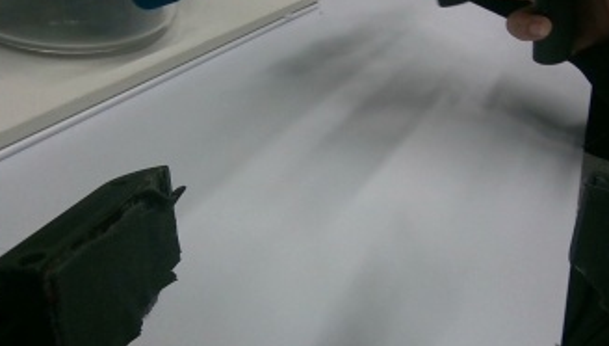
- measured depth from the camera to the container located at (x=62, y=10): 259 millimeters
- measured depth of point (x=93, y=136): 221 millimeters
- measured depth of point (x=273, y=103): 271 millimeters
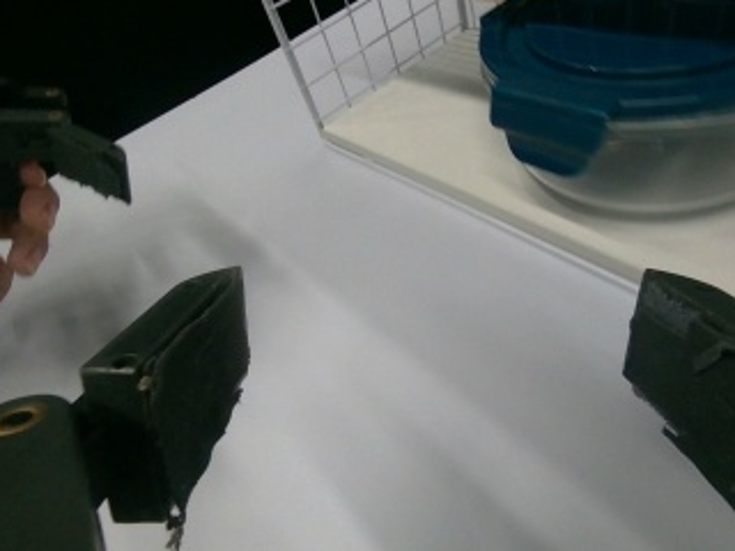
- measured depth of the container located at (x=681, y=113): 161 millimeters
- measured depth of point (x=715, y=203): 204 millimeters
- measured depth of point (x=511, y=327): 216 millimeters
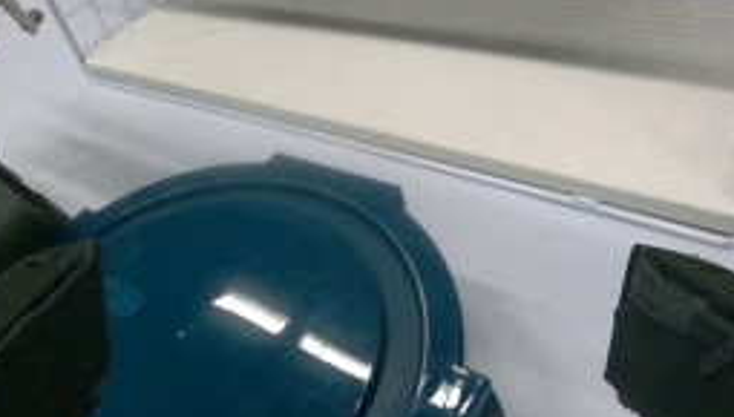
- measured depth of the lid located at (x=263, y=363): 158 millimeters
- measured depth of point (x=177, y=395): 155 millimeters
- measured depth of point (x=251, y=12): 428 millimeters
